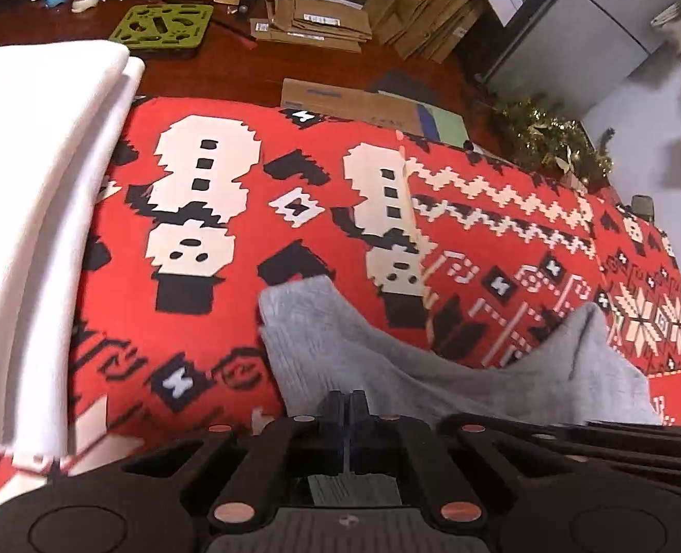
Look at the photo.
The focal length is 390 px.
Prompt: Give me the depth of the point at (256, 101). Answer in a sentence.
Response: The camera is separated from the point at (256, 101) by 37.4 inches.

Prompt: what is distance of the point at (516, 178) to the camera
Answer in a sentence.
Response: In camera coordinates, the point at (516, 178) has a depth of 13.2 inches.

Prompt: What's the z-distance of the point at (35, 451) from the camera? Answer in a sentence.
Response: The point at (35, 451) appears at a camera distance of 4.4 inches.

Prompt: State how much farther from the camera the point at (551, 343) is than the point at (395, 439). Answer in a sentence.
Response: The range offset of the point at (551, 343) beyond the point at (395, 439) is 6.1 inches.

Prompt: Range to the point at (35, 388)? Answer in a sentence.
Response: The distance between the lens and the point at (35, 388) is 4.8 inches.

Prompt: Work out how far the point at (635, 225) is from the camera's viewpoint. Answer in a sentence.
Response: Looking through the camera, the point at (635, 225) is about 15.9 inches away.

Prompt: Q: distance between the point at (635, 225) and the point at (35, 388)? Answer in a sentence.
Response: The vector from the point at (635, 225) to the point at (35, 388) has a length of 24.1 inches.

